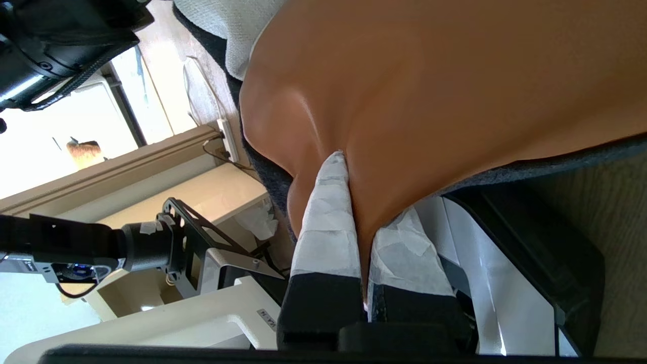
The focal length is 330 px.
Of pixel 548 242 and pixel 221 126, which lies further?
pixel 221 126

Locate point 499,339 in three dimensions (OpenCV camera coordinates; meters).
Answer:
(0.219, 0.196, 0.404)

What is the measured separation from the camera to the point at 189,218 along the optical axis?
2.151 feet

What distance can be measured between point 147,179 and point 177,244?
80.2 cm

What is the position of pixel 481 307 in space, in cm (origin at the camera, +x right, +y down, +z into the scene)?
(19.4, 15.3, 40.0)

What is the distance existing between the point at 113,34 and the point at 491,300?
1.521 ft

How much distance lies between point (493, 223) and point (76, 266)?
0.65m

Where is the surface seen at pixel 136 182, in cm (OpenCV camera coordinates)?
(-74.7, -0.4, 128.9)

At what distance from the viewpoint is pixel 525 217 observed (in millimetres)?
379

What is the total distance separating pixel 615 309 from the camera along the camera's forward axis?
544mm

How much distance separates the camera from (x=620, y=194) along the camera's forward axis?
1.584 ft

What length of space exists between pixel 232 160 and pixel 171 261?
1.07 m

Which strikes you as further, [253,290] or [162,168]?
[162,168]

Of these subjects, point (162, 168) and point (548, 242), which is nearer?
point (548, 242)

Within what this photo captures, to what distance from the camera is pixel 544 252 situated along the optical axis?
0.36 metres

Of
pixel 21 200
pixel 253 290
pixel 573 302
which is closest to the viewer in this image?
pixel 573 302

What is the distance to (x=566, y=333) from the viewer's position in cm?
35.1

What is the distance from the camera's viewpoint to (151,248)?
2.049 ft

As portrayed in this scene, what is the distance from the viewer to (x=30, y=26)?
24.6 cm

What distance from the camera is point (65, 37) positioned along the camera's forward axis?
249 millimetres

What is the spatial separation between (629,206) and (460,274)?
30.4 cm

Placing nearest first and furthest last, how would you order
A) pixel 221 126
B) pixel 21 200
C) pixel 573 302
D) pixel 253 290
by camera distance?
pixel 573 302 < pixel 253 290 < pixel 21 200 < pixel 221 126

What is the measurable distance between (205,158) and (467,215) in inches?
52.96
